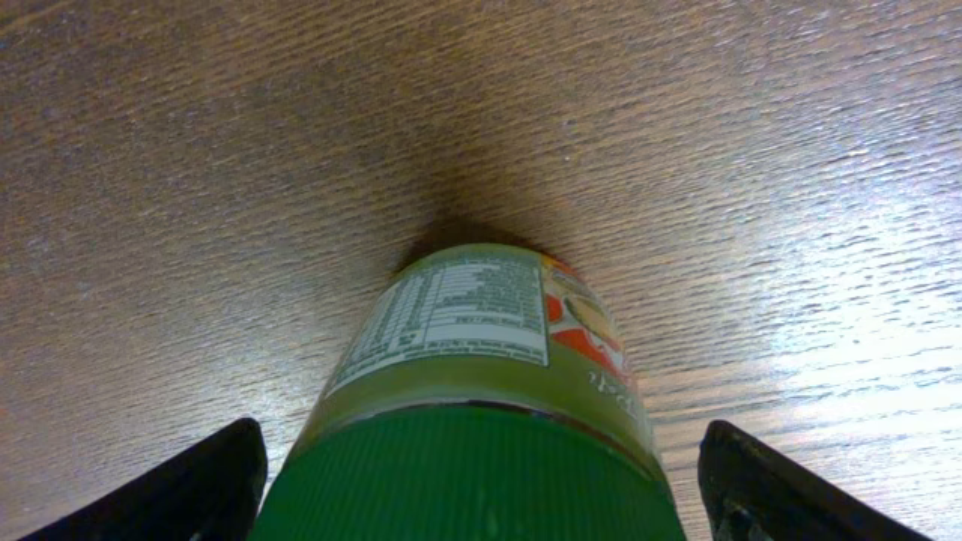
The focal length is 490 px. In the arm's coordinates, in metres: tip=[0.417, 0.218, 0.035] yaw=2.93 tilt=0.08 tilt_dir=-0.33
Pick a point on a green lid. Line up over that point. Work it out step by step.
Green lid: pixel (453, 472)
Going straight down, the gripper lands at: (489, 335)
Gap right in the image ~ 0.001 m
Gap up in the image ~ 0.026 m (measured parallel to the ground, though from here the point appears below the landing spot)
Image right, in the arm's axes = (cos(yaw), sin(yaw)) = (cos(2.93), sin(2.93)) = (-0.978, 0.210)
Image up, in the arm's axes = (-sin(yaw), cos(yaw)) = (-0.210, -0.978)
Move = gap right * image right + gap up * image up = 0.001 * (-0.978, 0.210) + 0.026 * (-0.210, -0.978) = (-0.006, -0.025) m
New position = tip + move = (0.417, 0.218) + (-0.006, -0.025) = (0.411, 0.193) m
Distance to move = sqrt((-0.006)**2 + (-0.025)**2) = 0.026 m
Lined up already (within 0.02 m)? 0.026 >= 0.02, so no
